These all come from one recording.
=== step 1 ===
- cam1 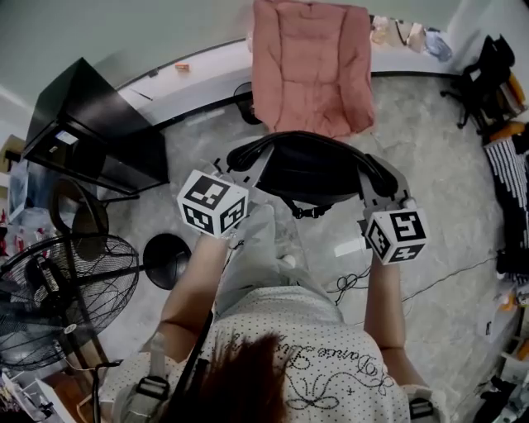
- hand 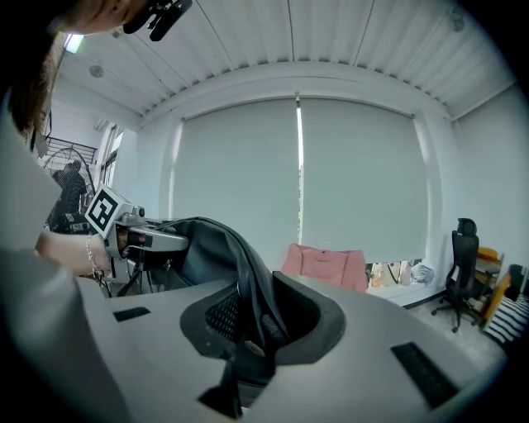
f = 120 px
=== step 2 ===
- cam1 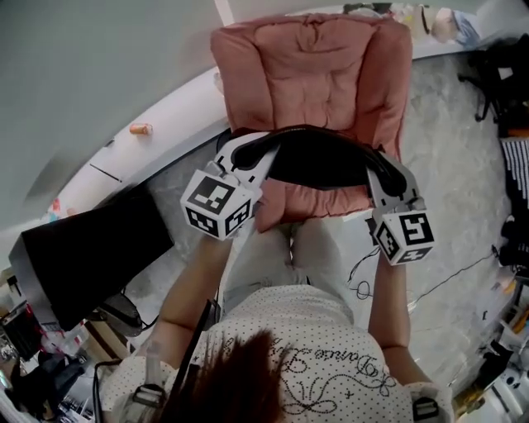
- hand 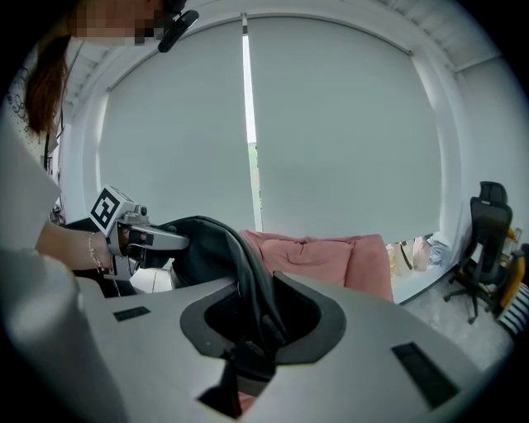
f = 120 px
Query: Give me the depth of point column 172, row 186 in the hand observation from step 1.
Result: 1.53 metres
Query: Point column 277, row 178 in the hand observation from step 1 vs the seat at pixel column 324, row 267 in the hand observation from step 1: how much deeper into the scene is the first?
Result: 0.34 metres
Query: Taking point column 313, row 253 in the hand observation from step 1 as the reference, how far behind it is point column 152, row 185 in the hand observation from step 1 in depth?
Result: 0.36 metres
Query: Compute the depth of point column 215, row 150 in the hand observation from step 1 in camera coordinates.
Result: 1.40 metres
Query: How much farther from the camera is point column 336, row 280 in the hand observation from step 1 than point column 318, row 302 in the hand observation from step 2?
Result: 0.77 metres
